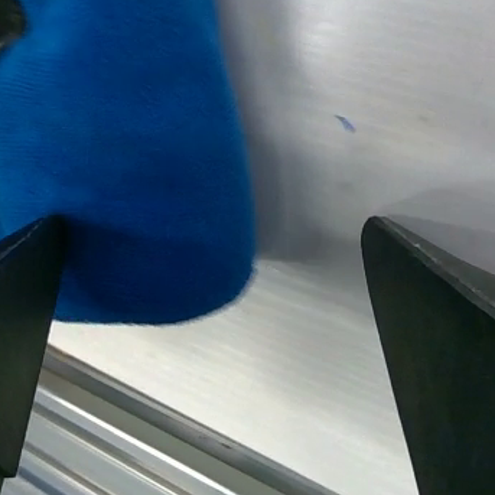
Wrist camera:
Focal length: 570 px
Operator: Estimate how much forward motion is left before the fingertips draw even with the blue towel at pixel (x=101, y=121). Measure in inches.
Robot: 0.5 inches
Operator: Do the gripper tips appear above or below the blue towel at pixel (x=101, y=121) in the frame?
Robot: Below
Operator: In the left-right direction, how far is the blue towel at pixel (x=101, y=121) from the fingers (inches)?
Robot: Left: 1.0 inches
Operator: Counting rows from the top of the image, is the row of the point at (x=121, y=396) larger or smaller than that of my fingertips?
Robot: Larger
